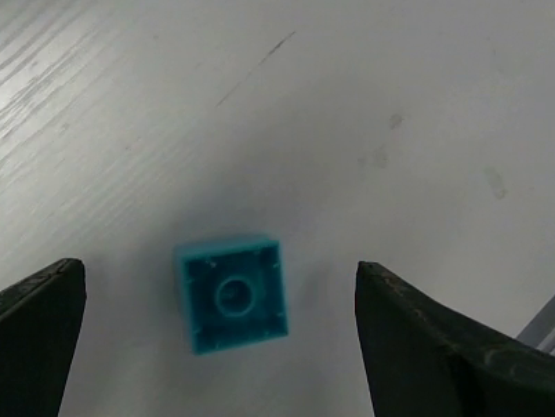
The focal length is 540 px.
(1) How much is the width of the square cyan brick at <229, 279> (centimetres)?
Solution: That'd be about 3.3 centimetres.
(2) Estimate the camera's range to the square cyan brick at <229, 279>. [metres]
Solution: I'd estimate 0.171 metres.
